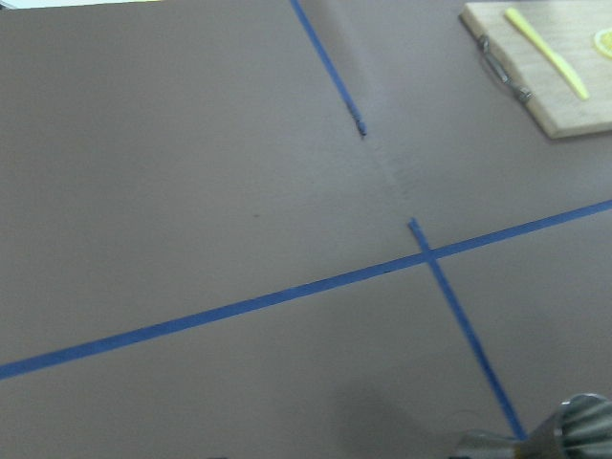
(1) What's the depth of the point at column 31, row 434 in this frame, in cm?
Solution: The range from the camera to the point at column 31, row 434 is 28.6 centimetres.
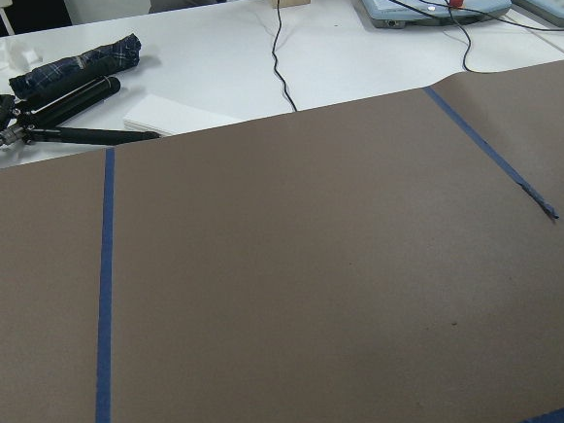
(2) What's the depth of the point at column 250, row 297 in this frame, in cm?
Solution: The range from the camera to the point at column 250, row 297 is 37.0 centimetres.
